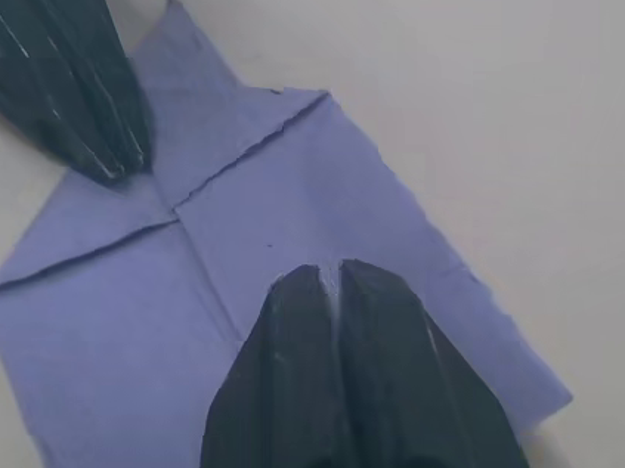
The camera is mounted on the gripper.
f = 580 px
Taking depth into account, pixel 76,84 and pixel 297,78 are 56 mm apart.
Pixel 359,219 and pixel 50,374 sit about 64 mm from each other.
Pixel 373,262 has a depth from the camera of 110 mm.
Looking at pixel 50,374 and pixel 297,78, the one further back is pixel 297,78.
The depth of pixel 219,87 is 138 mm.
